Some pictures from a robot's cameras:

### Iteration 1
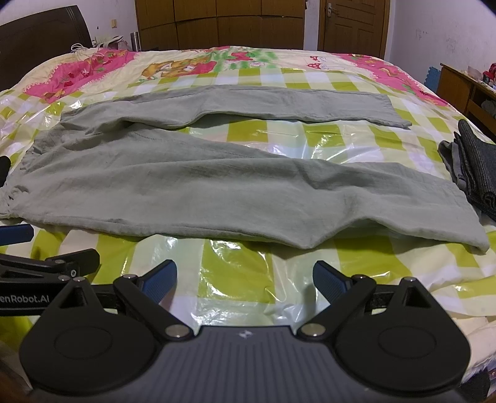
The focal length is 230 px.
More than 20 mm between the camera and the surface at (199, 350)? yes
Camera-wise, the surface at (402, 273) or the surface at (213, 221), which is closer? The surface at (402, 273) is nearer.
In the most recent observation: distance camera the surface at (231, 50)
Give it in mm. The depth is 964 mm.

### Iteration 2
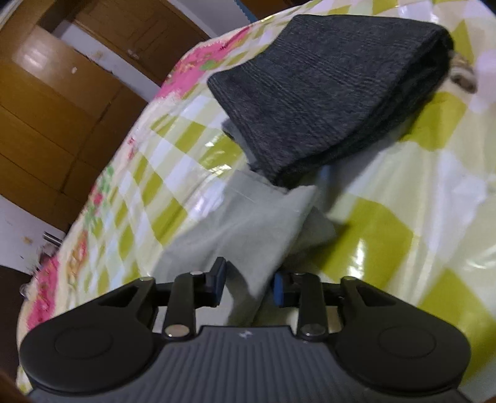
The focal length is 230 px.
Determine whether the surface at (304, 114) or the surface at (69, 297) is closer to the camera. The surface at (304, 114) is in front.
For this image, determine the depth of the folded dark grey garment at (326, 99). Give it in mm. Close to 152 mm.
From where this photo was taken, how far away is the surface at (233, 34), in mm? Around 641 mm.

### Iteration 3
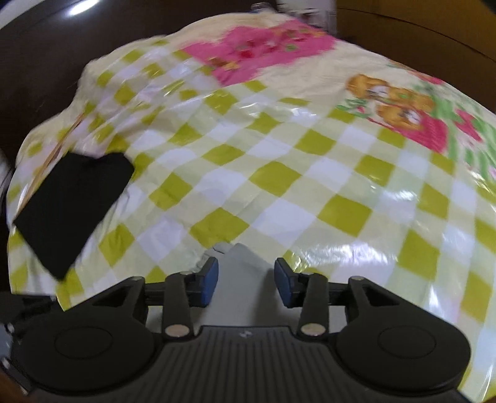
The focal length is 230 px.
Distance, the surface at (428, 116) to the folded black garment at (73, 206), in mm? That's roughly 778 mm.
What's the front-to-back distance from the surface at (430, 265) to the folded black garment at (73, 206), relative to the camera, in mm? 123 mm, approximately.
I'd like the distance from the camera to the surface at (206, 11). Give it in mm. Roughly 742 mm.
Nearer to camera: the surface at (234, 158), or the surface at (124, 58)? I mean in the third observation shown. The surface at (234, 158), by the look of it.
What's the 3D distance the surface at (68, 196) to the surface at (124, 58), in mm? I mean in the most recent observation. The distance is about 479 mm.
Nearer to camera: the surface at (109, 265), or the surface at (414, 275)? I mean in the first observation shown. The surface at (414, 275) sits closer.
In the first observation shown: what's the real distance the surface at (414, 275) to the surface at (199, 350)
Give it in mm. approx 165 mm
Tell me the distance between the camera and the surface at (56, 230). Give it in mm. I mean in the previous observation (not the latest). Somewhere near 1911 mm.
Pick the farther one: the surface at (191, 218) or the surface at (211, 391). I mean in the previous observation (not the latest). The surface at (191, 218), I'd say.
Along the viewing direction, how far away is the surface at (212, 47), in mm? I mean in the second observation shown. I'd estimate 693 mm.
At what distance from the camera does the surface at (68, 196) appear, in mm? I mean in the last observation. The depth is 328 mm.
